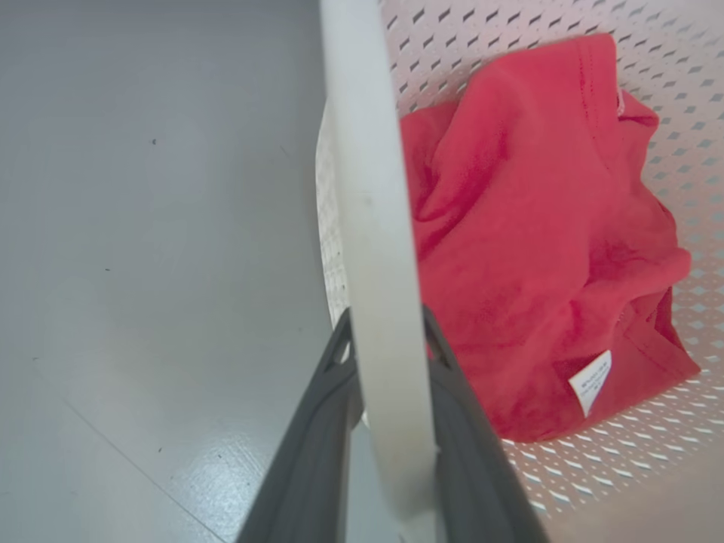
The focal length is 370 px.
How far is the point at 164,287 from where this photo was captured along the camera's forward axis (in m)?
0.177

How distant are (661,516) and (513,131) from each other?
16.4cm

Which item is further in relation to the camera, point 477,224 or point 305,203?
point 305,203

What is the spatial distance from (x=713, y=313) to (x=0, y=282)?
38.0 cm

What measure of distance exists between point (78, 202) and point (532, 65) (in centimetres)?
21.3

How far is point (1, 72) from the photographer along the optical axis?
162mm

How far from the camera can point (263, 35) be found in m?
0.188

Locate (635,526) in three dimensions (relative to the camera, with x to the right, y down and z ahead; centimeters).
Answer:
(10.2, 9.6, 12.7)

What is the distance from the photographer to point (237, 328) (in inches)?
7.25

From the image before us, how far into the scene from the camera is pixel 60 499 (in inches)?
6.43

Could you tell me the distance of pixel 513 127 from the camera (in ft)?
0.502

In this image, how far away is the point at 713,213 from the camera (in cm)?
20.6

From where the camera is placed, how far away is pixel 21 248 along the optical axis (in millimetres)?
163

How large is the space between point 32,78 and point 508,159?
21.2 cm

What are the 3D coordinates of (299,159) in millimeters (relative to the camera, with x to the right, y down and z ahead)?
(-32, -58, 190)

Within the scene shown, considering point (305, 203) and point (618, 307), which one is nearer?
point (618, 307)

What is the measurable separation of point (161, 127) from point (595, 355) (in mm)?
231

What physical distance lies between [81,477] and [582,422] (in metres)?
0.231

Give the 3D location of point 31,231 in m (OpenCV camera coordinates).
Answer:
(-0.142, -0.018, 0.164)

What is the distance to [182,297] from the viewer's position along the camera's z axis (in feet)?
0.586
